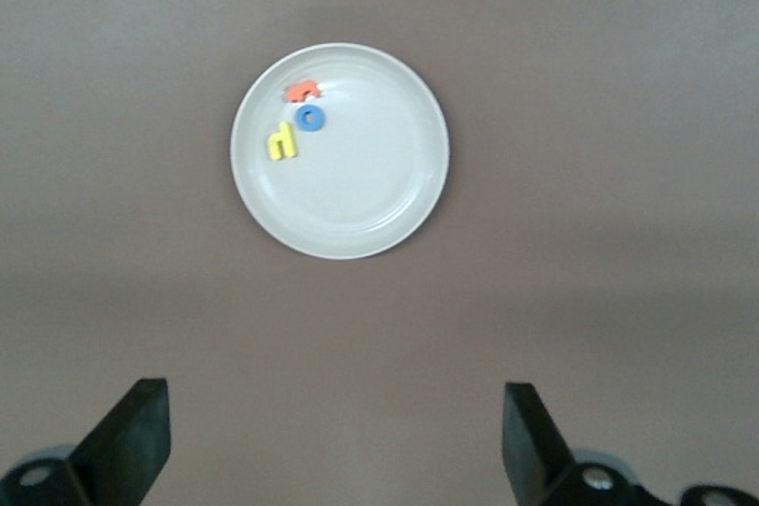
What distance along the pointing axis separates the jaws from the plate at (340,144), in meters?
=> Roughly 0.385 meters
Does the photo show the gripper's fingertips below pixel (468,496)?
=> No
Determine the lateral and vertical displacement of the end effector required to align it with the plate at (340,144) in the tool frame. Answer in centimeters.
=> Left by 2.2 centimeters, up by 5.6 centimeters
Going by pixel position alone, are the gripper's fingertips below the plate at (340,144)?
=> Yes
